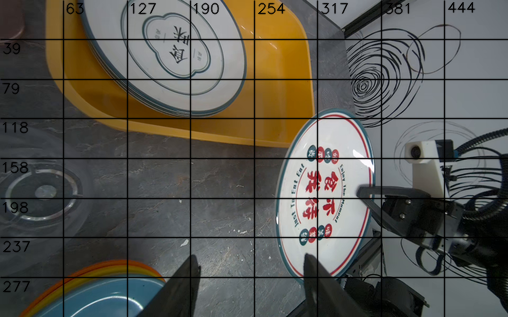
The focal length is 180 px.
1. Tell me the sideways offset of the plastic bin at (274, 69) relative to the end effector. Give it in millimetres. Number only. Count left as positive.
-56
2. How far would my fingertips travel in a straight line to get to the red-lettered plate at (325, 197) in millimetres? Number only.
163
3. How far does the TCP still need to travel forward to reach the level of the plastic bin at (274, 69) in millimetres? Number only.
372
